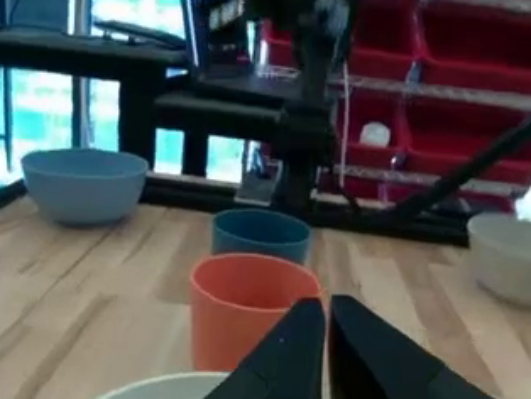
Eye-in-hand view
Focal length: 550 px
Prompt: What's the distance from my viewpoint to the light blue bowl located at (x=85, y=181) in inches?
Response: 24.5

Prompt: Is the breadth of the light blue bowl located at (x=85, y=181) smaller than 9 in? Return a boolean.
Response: true

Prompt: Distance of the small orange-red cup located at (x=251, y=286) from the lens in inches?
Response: 17.2

